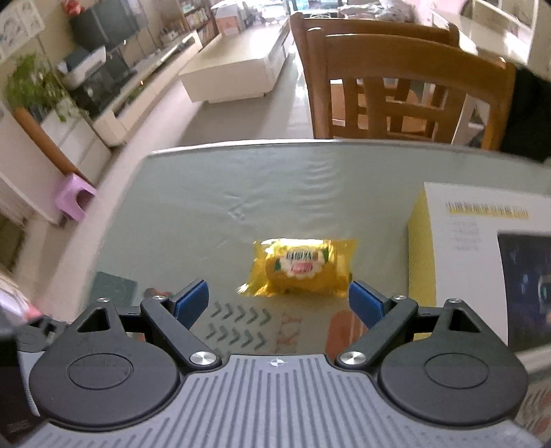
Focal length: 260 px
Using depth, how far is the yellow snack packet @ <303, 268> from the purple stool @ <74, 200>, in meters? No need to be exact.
2.1 meters.
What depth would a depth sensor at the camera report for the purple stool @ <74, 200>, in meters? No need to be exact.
1.5 meters.
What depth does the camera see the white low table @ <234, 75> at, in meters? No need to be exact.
1.7 meters.
